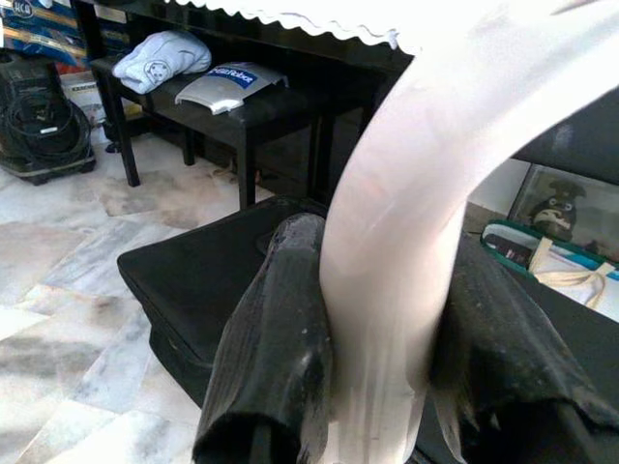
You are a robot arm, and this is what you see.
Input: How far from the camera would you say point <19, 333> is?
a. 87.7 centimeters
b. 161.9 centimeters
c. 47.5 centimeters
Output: a. 87.7 centimeters
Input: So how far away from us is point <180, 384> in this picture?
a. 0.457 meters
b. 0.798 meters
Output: b. 0.798 meters
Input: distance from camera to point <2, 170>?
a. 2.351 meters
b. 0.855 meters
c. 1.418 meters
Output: c. 1.418 meters
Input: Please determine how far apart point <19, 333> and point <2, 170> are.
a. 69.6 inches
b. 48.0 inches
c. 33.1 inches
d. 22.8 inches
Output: c. 33.1 inches
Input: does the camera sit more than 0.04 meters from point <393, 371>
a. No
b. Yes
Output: b. Yes
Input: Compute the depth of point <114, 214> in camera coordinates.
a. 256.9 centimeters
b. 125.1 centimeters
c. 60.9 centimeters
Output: b. 125.1 centimeters
